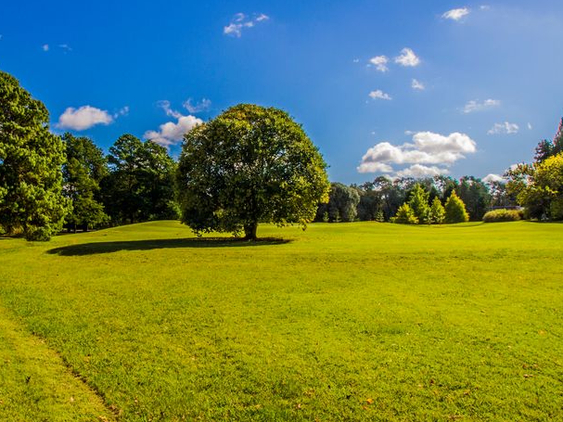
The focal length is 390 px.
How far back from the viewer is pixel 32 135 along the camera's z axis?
3145 centimetres

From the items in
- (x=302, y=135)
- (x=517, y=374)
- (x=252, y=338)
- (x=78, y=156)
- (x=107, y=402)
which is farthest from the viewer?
(x=78, y=156)

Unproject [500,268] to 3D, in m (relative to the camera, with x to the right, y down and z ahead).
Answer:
(9.32, 2.44, 19.35)

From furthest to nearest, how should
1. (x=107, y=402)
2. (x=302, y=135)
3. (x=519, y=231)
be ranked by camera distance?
(x=519, y=231) → (x=302, y=135) → (x=107, y=402)

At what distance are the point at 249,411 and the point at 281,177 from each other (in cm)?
2575

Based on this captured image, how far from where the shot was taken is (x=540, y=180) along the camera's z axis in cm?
6566

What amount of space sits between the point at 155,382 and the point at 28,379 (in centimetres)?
266

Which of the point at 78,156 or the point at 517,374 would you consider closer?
the point at 517,374

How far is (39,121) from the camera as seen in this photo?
3306 centimetres

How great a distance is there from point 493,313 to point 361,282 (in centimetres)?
501

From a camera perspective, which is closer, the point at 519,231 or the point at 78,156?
the point at 519,231

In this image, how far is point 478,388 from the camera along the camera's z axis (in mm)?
7971

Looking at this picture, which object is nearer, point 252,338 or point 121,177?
point 252,338

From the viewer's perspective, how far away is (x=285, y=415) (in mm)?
6771

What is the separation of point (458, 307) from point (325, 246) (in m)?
15.0

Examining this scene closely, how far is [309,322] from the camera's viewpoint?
1148cm

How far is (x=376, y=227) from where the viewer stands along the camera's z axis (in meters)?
51.0

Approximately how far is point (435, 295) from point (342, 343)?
6.16m

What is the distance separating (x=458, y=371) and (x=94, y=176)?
6468 cm

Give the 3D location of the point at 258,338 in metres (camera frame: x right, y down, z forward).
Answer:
(-0.67, 3.18, 10.14)

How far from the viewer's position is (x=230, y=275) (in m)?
17.8

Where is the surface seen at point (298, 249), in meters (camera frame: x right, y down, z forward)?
(0.87, 2.44, 26.49)

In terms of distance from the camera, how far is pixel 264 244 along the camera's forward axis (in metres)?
29.7
